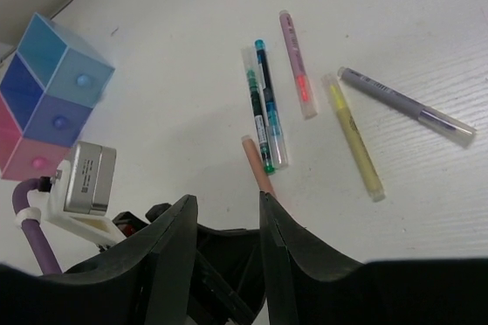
I'm aiming for the pink pen: left or right from here?
a: left
b: right

b

Compute the distance along the gripper's forward axis from the finger tips to the pink pen.
a: 203 millimetres
b: 324 millimetres

a

